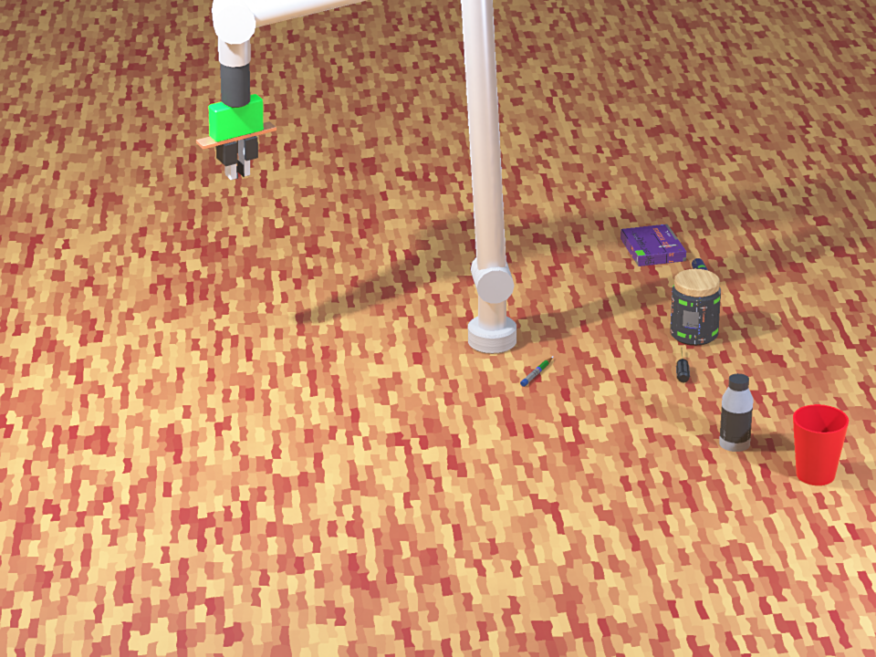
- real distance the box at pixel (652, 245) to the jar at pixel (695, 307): 0.33 meters
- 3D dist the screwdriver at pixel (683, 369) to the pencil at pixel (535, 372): 0.23 meters
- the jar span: 0.12 meters
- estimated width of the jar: 0.08 meters
